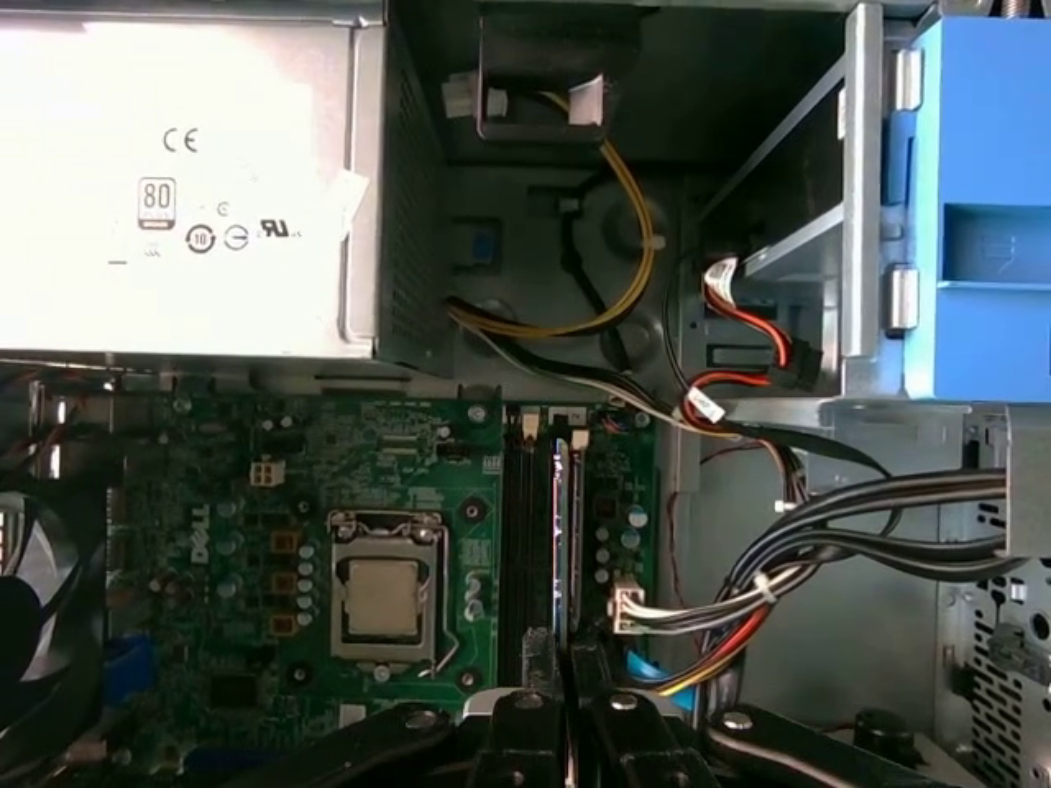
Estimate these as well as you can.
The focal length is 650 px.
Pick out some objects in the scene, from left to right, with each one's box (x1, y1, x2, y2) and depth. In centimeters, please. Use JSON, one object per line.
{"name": "black cooling fan", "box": [0, 479, 105, 785], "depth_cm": 22.0}
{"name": "green motherboard", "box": [108, 394, 659, 775], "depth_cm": 28.0}
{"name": "silver CPU processor", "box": [328, 511, 450, 665], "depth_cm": 28.1}
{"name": "yellow cable", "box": [448, 94, 655, 338], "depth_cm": 22.7}
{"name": "black cable bundle", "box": [558, 177, 631, 373], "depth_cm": 29.4}
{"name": "black cable bundle", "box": [645, 470, 1023, 712], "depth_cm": 23.6}
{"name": "red cable", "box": [691, 371, 770, 389], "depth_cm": 22.4}
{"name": "red cable", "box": [703, 286, 790, 368], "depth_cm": 21.4}
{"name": "red cable", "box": [706, 606, 770, 663], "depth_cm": 23.4}

